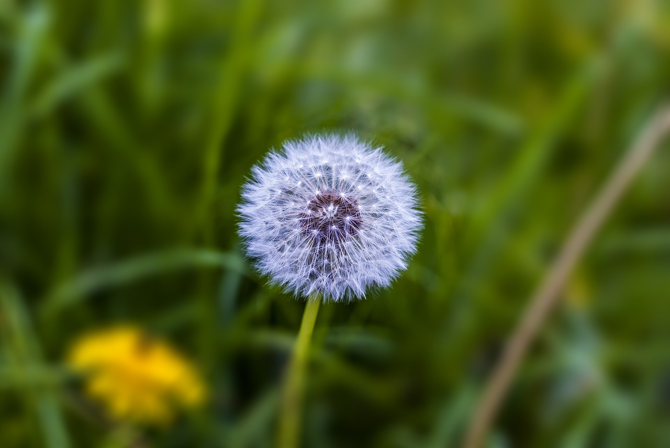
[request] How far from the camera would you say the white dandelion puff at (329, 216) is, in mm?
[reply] 214 mm
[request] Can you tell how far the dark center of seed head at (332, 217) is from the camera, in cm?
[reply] 21.5 cm
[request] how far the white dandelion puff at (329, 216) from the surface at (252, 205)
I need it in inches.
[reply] 0.7 in
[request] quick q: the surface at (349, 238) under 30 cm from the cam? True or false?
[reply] true
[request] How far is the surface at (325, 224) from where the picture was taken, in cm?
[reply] 21.4 cm
